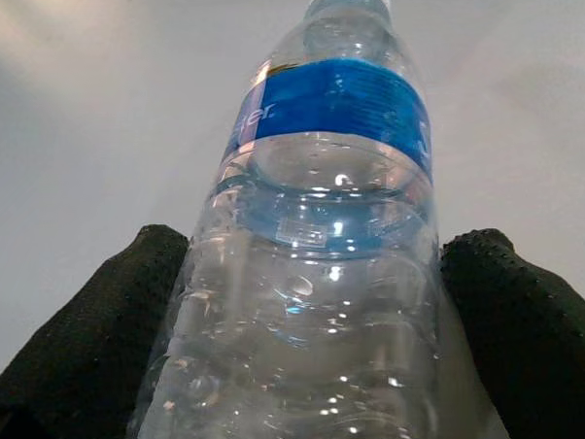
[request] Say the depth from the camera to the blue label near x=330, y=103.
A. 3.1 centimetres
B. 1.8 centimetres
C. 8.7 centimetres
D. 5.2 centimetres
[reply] C
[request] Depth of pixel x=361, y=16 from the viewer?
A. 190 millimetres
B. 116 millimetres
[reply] B
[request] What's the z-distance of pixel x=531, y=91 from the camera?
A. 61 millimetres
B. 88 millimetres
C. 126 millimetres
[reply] C
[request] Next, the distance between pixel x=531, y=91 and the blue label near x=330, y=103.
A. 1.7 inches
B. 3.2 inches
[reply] B
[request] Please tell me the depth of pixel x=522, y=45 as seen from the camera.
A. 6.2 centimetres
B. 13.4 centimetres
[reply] B
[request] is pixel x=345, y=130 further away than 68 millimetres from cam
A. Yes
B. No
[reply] A
